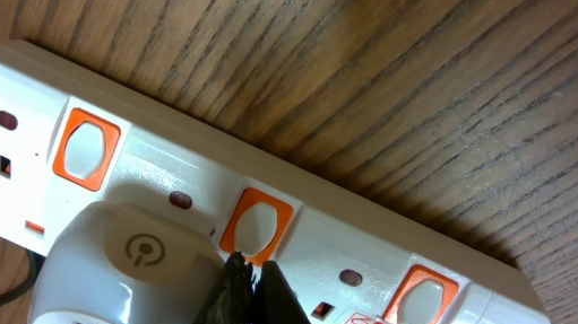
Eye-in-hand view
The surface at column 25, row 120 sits four inches from the camera.
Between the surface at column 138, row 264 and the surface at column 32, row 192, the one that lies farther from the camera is the surface at column 32, row 192.
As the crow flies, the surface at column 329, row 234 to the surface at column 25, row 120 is four inches.
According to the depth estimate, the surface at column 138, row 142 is four inches from the camera.
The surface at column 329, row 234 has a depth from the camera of four inches.
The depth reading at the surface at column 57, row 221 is four inches.
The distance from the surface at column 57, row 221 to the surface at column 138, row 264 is two inches.
